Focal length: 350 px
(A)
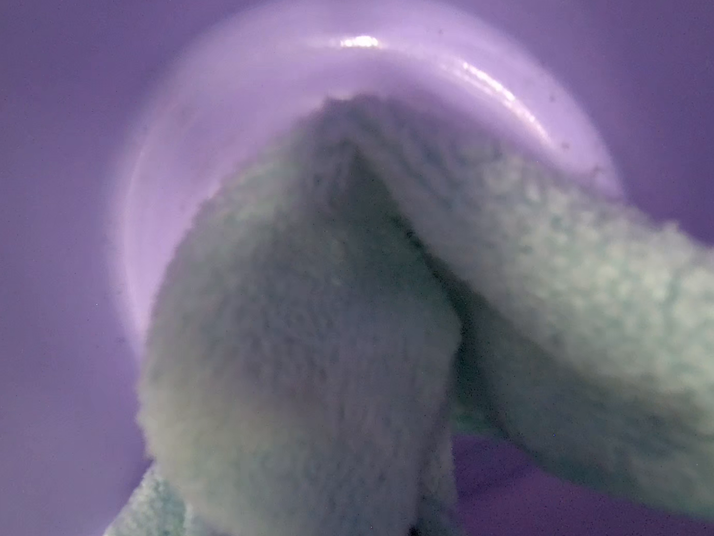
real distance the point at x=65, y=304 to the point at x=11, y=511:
4.6 centimeters
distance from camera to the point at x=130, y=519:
8.6 centimeters
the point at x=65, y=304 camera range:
9.5 centimeters
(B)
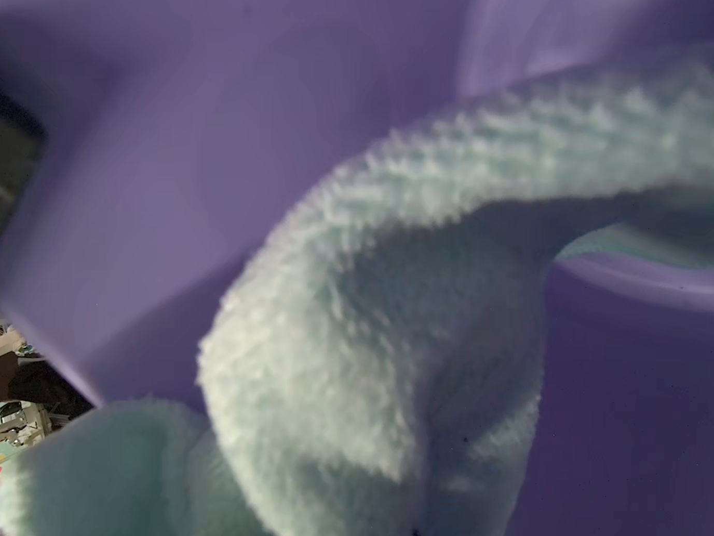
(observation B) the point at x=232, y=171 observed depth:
8.8 centimeters
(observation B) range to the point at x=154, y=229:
8.7 centimeters
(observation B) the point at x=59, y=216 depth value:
7.5 centimeters
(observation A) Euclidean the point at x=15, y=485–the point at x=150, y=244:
6.1 centimeters
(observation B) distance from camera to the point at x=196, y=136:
8.1 centimeters
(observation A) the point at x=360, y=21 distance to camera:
9.2 centimeters
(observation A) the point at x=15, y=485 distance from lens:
8.6 centimeters
